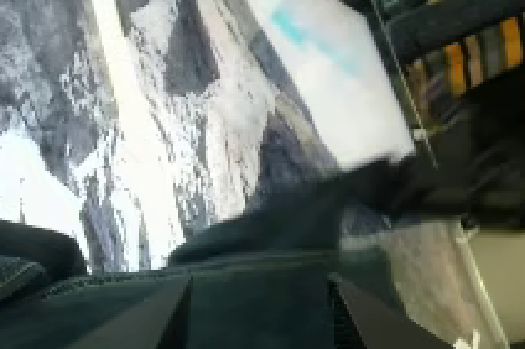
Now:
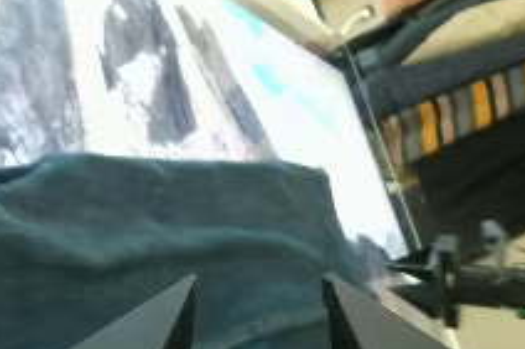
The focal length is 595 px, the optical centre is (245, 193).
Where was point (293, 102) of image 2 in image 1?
[313, 48]
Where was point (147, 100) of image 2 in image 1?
[163, 47]
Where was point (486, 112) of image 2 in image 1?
[517, 51]
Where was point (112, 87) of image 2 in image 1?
[126, 34]
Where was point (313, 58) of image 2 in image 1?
[333, 1]
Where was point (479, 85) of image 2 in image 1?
[509, 23]
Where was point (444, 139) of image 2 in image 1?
[472, 82]
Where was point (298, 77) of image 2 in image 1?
[318, 21]
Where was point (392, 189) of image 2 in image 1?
[418, 135]
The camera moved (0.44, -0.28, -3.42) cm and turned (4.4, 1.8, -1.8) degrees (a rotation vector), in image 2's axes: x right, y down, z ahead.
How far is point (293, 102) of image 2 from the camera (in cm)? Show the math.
In image 1: (313, 48)
Lens distortion: small
Corrected for the turn = (313, 48) rotated by (-4.4, -1.8, 1.8) degrees = (297, 98)
Shift in x = 297 - 293 = 4 px, too small to triangulate
Depth by eye ≈ 112.8 cm
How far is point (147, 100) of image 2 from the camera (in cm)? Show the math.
In image 1: (163, 47)
Lens distortion: small
Corrected for the turn = (163, 47) rotated by (-4.4, -1.8, 1.8) degrees = (149, 91)
Shift in y = 91 - 100 = -9 px, too small to triangulate
Depth by eye ≈ 75.4 cm
